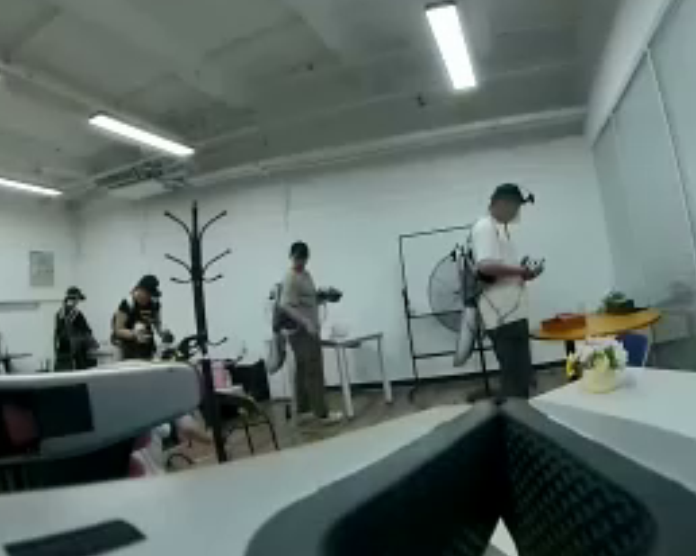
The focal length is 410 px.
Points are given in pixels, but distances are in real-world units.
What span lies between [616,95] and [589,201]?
178.9 centimetres

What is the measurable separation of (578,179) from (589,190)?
0.19 m

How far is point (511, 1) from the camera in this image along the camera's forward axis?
3.08 meters

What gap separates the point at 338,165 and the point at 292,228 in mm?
1061

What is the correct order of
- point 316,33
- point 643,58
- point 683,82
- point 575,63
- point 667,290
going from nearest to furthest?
point 683,82 < point 643,58 < point 667,290 < point 575,63 < point 316,33

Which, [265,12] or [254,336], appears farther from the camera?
[254,336]

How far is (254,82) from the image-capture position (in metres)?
5.11

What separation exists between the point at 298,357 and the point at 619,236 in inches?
136.89

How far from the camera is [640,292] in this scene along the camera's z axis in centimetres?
290.5

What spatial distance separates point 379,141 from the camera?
4751 millimetres

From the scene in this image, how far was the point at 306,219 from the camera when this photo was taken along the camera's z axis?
5.77 meters

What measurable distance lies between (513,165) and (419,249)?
154.5 centimetres

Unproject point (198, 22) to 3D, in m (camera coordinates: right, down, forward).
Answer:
(-1.674, -2.460, 3.845)

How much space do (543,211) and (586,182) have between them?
636 millimetres

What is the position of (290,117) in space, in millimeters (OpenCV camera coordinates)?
(-767, -1886, 4880)

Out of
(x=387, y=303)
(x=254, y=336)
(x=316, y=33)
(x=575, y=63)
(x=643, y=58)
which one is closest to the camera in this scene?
(x=643, y=58)

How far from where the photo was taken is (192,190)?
6.82 metres

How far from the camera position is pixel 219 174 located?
595.8 centimetres

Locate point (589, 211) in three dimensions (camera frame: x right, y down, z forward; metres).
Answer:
(2.700, -0.717, 4.039)

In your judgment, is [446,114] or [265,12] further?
[446,114]

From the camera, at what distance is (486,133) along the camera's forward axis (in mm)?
4502

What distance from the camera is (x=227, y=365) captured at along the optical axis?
5.70 metres

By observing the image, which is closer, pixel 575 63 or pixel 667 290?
pixel 667 290
